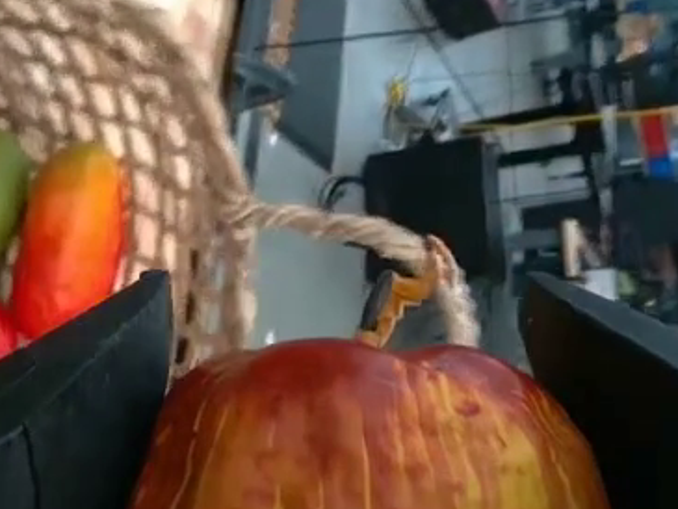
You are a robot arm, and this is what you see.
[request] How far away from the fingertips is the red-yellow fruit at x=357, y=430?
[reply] 41 millimeters.
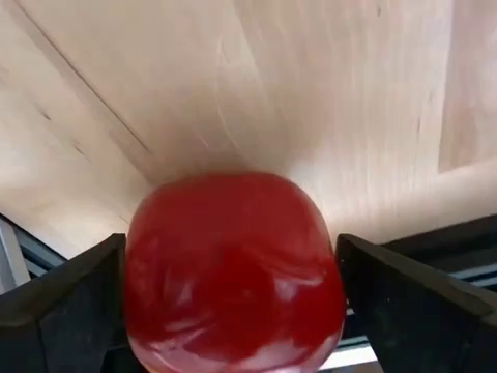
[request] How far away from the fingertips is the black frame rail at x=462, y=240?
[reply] 97 millimeters.
